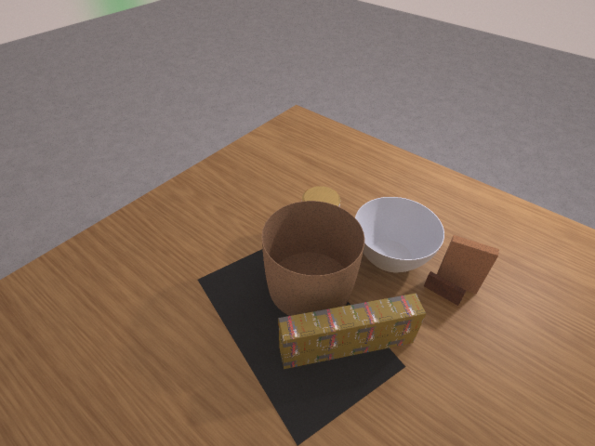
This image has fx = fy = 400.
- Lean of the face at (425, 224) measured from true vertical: 20 deg
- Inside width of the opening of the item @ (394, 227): 0.161 m
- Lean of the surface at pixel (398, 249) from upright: 90 deg
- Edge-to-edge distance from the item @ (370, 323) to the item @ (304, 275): 0.029 m
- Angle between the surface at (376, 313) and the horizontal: 0 deg
